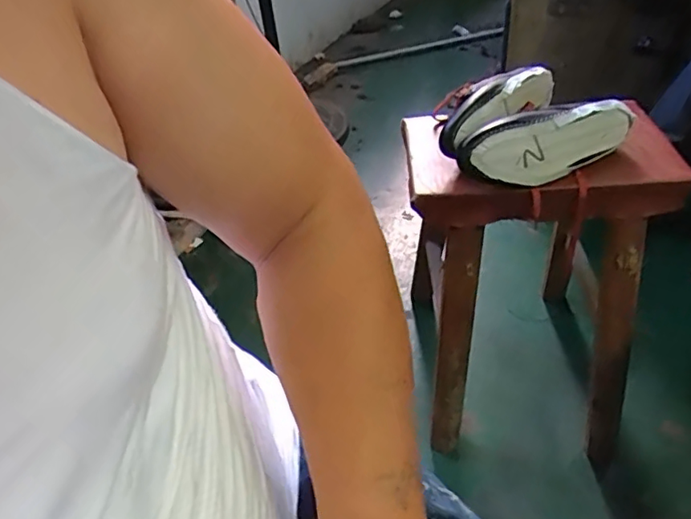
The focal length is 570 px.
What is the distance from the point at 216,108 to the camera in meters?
0.254

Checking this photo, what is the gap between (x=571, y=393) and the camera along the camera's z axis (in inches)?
43.10

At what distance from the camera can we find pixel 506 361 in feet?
3.800

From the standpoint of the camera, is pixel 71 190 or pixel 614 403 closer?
pixel 71 190

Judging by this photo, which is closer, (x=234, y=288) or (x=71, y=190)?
(x=71, y=190)

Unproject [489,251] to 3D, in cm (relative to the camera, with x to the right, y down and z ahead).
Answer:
(29.9, -1.6, 117.8)

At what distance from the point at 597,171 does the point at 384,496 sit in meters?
0.605

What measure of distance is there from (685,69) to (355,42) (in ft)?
5.547

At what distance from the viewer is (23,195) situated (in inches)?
6.86

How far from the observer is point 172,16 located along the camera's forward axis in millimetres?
226

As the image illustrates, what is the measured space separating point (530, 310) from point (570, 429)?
0.238 m

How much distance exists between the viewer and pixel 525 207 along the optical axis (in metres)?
0.756

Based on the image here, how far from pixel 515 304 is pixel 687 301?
33.0cm

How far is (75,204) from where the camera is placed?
18.8 cm

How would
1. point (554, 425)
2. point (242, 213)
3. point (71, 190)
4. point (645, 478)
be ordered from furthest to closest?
1. point (554, 425)
2. point (645, 478)
3. point (242, 213)
4. point (71, 190)

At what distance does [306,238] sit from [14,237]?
0.158 m

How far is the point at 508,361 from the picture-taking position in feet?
3.793

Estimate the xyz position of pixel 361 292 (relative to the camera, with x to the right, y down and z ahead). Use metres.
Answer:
(0.009, 0.018, 0.313)

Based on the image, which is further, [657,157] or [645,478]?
[645,478]

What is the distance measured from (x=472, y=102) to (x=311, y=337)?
603 millimetres

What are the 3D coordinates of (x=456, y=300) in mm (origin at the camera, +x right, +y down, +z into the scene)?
(166, 61, 851)

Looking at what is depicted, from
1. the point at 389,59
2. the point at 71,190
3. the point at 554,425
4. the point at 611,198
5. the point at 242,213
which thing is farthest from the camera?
the point at 389,59

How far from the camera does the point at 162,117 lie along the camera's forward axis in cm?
23.1
